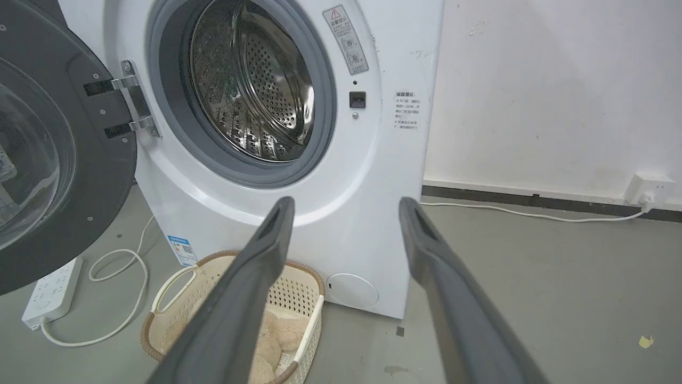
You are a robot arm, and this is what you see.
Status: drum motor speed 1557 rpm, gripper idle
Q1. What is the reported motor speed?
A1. 1557 rpm

Q2. Where along the depth axis is the floor at (532, 277), counting from the camera? Report lengths in centimeters.
A2. About 65.5 cm.

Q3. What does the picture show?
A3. A gripper faces a white front-loading washing machine, with a basket holding something beige and fluffy on the grey floor in front of it.

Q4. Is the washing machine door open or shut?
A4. It's open.

Q5. What is the direct line distance between point (583, 86) and the floor at (532, 277)? Report lengths in centimeters.
A5. About 52.7 cm.

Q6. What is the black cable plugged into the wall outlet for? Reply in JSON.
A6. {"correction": "The cable plugged into the wall outlet is white, not black.", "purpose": "Not clear from the photo"}

